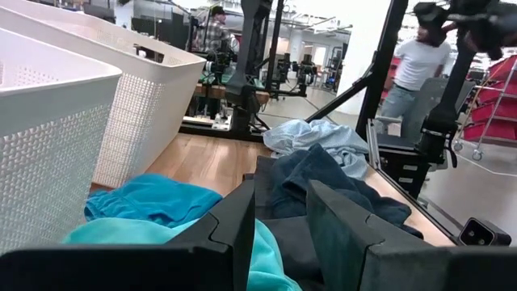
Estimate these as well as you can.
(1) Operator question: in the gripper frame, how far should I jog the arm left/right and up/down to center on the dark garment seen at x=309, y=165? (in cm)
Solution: 6.4 right, then 10.6 down
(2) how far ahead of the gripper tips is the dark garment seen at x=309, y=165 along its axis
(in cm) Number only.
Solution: 27.0
